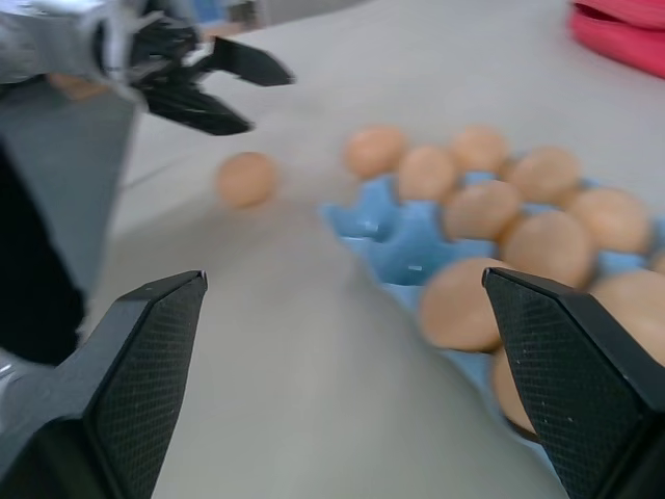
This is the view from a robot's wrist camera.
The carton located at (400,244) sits 24.4 centimeters from the camera.
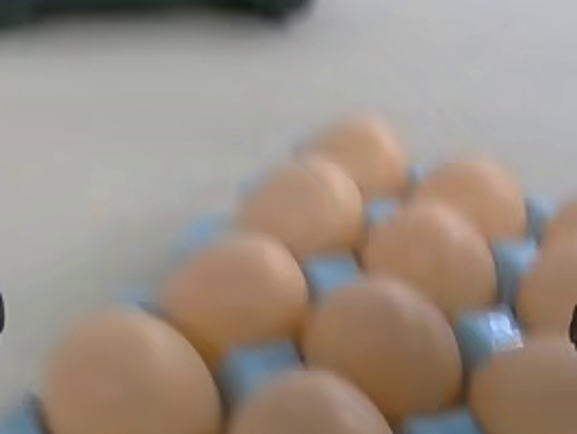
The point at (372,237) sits 26.0 centimeters from the camera.
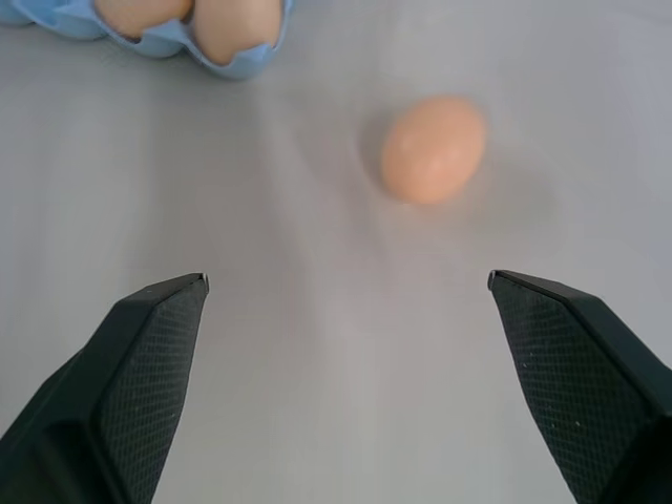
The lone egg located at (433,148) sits 18.3 centimeters from the camera.
